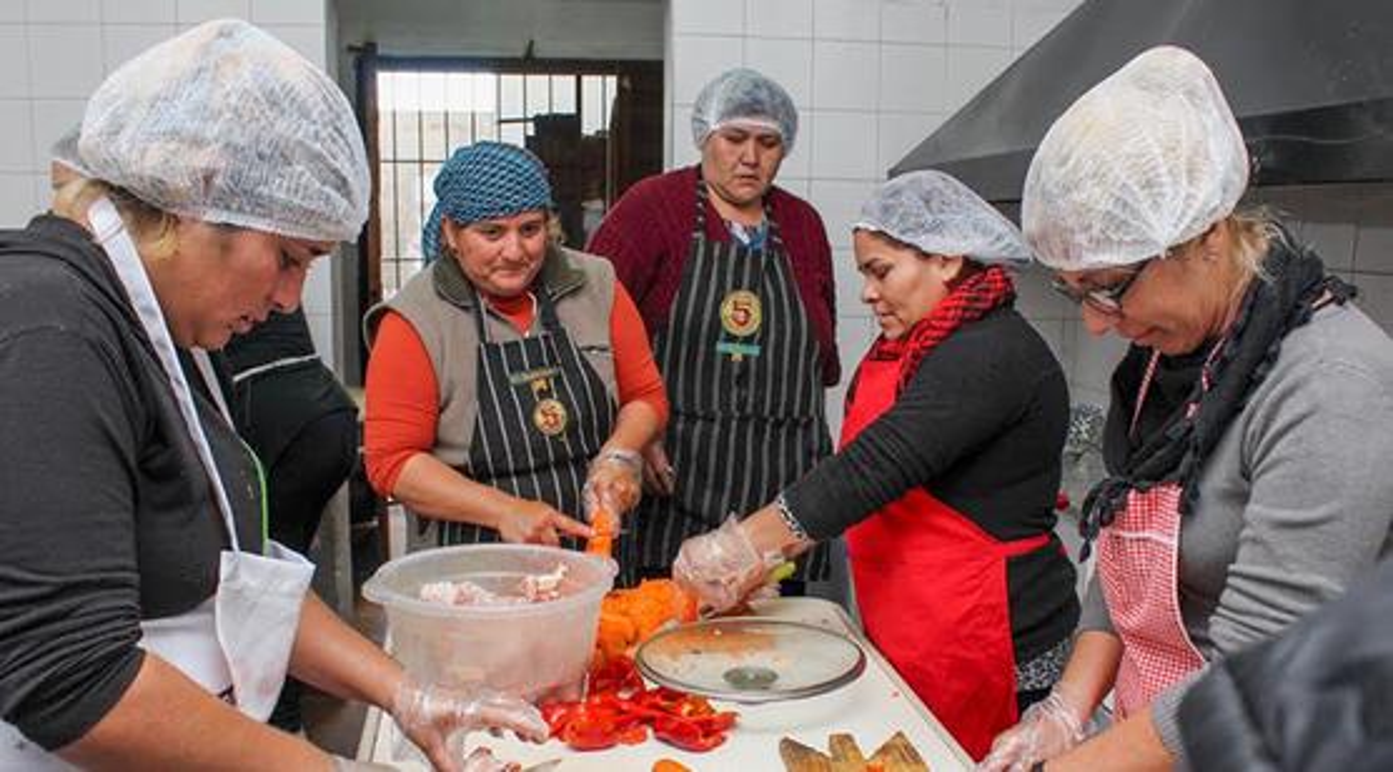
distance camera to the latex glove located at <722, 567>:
243 cm.
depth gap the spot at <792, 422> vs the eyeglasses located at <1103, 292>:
126 cm.
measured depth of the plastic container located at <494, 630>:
212 cm.
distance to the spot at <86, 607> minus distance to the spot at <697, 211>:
-161 cm.
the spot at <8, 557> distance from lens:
161 cm.
